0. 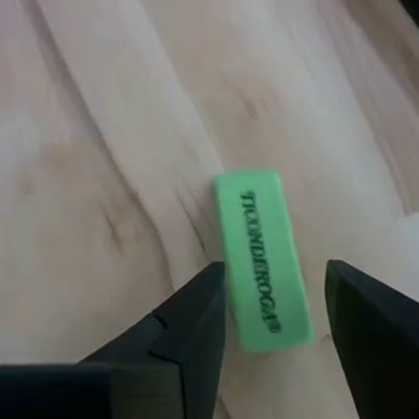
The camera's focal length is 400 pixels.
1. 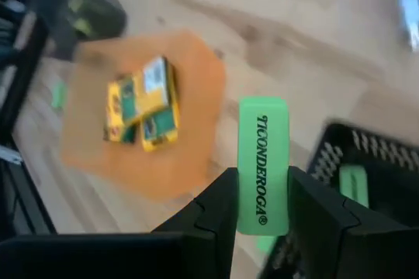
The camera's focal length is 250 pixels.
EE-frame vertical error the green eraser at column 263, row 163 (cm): up by 1
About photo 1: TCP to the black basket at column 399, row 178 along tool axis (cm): 9
